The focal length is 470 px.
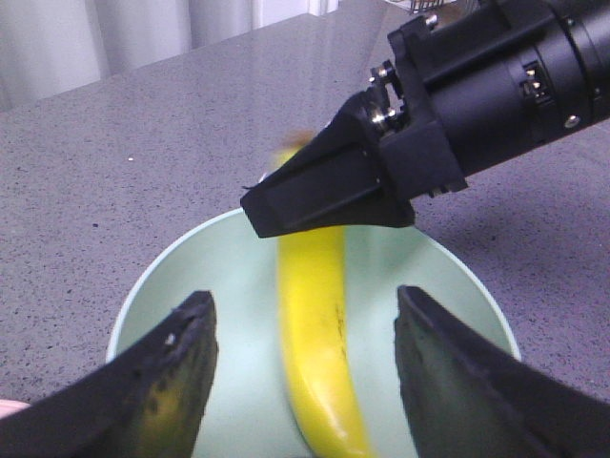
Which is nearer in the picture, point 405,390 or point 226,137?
point 405,390

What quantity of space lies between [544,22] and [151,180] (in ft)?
1.190

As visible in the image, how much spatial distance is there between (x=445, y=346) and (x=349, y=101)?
0.117 m

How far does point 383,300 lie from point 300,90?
37.5 cm

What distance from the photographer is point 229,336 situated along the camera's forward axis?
0.303 metres

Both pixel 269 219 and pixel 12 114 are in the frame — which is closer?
pixel 269 219

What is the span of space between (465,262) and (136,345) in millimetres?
375

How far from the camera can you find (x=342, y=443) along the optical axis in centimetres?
23.6

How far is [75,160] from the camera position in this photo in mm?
451

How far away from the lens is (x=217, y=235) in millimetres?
280

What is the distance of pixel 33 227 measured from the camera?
383 mm

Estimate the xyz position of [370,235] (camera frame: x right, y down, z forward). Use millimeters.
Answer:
(41, 16, 301)

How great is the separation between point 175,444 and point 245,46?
2.193ft

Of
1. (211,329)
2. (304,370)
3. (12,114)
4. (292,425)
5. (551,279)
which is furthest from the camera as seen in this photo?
(12,114)

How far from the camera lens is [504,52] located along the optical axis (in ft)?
0.565

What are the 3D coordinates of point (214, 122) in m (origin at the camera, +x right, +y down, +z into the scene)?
(-0.102, -0.098, 0.529)

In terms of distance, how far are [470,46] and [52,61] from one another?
0.557m

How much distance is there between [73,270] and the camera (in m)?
0.357

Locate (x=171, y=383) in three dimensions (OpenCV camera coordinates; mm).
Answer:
(-22, 28, 76)

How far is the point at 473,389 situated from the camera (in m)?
0.071

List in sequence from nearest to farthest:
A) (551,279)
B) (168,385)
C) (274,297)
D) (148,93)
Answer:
(168,385), (274,297), (551,279), (148,93)

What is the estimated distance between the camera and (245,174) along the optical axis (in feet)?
1.542

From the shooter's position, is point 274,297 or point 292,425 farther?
point 274,297
